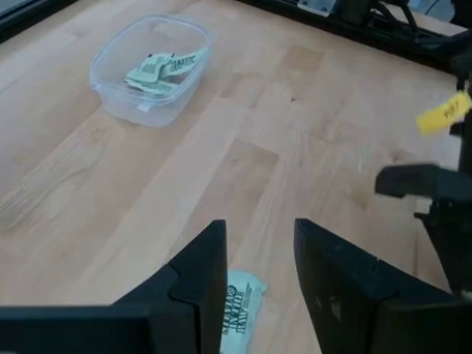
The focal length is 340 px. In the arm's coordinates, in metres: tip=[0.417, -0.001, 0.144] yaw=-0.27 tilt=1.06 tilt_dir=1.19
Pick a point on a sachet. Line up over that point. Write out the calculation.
Sachet: at (240, 312)
Where the gripper would land: (204, 342)
Error right in the image ≈ 0.024 m
Error up in the image ≈ 0.020 m
Image right, in the arm's axes = (cos(yaw), sin(yaw)) = (cos(-0.27), sin(-0.27)) = (0.964, -0.267)
Image up, in the arm's axes = (-sin(yaw), cos(yaw)) = (0.267, 0.964)
Move = error right × image right + error up × image up = 0.024 × (0.964, -0.267) + 0.020 × (0.267, 0.964) = (0.028, 0.013) m
Target = tip + move = (0.417, -0.001) + (0.028, 0.013) = (0.445, 0.012) m
Length of the move = √(0.028² + 0.013²) = 0.031 m
Lined up before moving (within 0.02 m)? 0.031 ≥ 0.02, so no
